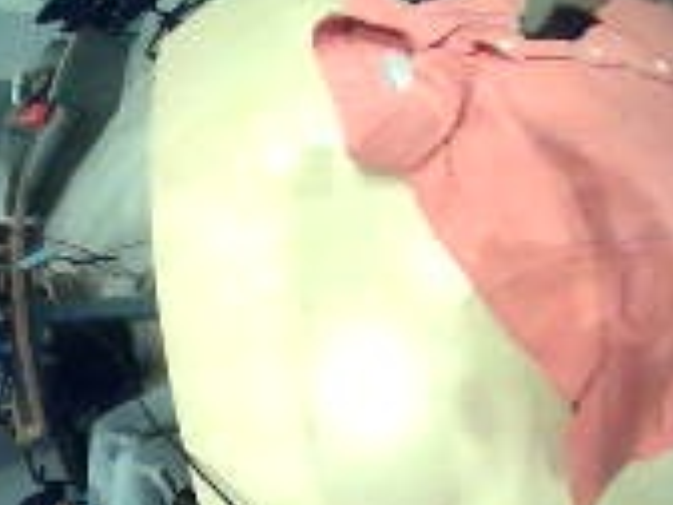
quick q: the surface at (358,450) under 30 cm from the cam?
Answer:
Yep
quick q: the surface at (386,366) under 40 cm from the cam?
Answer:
Yep
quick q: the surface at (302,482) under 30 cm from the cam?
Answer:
Yep
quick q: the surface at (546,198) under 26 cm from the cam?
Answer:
Yep
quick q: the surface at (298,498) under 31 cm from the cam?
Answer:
Yep
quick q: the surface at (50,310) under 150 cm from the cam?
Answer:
Yep
